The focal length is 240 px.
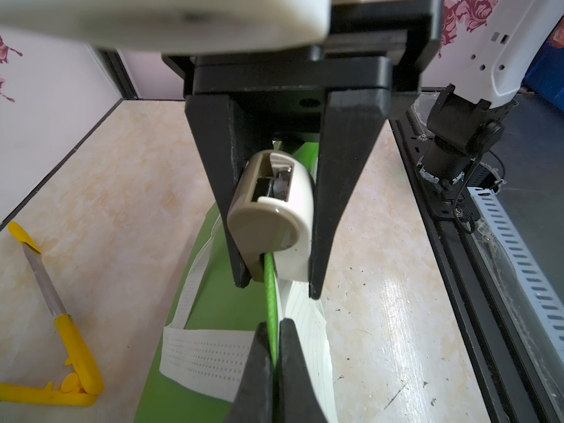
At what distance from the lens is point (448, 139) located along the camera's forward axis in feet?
1.207

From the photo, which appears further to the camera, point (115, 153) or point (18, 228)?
point (115, 153)

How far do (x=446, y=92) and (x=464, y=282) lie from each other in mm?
250

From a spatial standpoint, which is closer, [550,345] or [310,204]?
[310,204]

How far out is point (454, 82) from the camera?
13.30 inches

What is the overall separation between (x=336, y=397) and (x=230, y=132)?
0.931ft

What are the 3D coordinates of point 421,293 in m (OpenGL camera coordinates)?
(0.183, -0.101, -0.326)

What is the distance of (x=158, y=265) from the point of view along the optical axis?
349 mm

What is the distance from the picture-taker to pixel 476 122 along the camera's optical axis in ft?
1.074

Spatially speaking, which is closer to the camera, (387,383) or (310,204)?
(310,204)

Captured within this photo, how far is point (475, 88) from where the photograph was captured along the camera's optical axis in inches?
12.30

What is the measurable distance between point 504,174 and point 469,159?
4.78 inches

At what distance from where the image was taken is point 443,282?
0.335m

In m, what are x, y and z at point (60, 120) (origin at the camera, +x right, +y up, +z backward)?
(-0.528, 0.202, -0.529)

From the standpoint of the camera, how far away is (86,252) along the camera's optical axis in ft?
1.188

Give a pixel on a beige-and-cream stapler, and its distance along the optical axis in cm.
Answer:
(271, 216), 8.3 cm

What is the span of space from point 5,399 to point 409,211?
0.559 meters

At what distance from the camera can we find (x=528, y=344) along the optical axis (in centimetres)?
28.5
